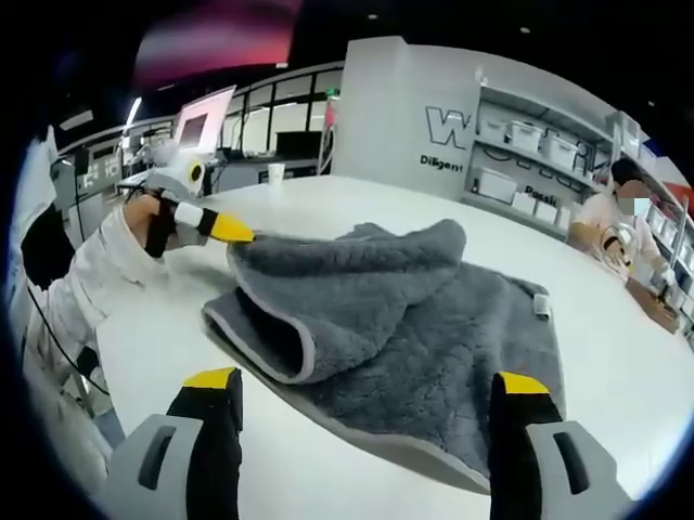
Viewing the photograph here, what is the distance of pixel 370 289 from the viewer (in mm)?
233

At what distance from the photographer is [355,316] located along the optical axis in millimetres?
198

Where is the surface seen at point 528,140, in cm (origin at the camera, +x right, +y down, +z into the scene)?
(146.2, -112.1, 134.2)

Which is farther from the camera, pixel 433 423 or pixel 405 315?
pixel 405 315

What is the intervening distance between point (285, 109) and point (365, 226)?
4.52m

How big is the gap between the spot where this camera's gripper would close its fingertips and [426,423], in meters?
0.06

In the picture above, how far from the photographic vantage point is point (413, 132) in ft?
7.74

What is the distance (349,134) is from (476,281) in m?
2.94

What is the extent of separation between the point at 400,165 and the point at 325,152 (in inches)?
37.67

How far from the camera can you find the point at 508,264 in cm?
40.1

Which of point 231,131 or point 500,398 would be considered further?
point 231,131

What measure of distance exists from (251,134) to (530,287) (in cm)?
549.6

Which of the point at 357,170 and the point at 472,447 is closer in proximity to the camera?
the point at 472,447

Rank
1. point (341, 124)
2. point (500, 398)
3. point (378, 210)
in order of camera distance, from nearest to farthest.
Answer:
1. point (500, 398)
2. point (378, 210)
3. point (341, 124)

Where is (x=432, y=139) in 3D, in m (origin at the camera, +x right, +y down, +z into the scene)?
(0.853, -1.542, 2.301)

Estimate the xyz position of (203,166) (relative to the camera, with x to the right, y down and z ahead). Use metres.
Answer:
(-0.211, -0.139, 0.232)

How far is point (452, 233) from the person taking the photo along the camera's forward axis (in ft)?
1.05

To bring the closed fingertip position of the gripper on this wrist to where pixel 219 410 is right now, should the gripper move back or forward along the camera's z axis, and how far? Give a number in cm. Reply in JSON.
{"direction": "back", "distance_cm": 6.8}

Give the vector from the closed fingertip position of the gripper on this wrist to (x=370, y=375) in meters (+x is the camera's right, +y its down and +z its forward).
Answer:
(-0.003, 0.027, 0.036)

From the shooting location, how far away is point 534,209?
173.8cm

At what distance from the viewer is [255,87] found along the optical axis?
347.5cm

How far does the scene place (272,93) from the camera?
11.187ft

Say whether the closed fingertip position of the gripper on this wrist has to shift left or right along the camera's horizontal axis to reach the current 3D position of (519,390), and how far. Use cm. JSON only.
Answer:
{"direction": "right", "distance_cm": 5.9}

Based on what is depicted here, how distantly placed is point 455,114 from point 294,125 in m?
2.90

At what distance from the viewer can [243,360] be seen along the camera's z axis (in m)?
0.16

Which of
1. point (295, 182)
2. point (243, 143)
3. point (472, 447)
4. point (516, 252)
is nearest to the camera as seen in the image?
point (472, 447)

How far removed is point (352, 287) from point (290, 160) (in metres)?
2.61
